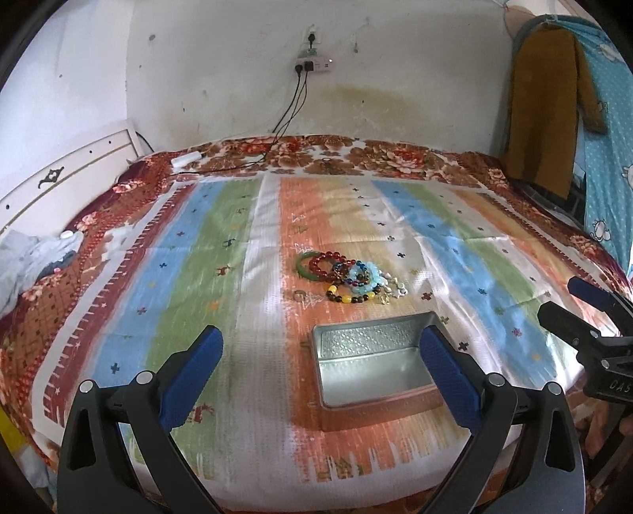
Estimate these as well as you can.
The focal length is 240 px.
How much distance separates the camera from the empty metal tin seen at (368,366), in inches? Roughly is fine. 11 inches.
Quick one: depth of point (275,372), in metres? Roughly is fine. 0.26 metres.
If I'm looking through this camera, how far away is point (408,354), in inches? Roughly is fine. 11 inches.
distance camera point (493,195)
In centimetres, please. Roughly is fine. 89 centimetres.
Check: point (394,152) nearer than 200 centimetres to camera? Yes.
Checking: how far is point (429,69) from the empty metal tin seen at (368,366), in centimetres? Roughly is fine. 134 centimetres.
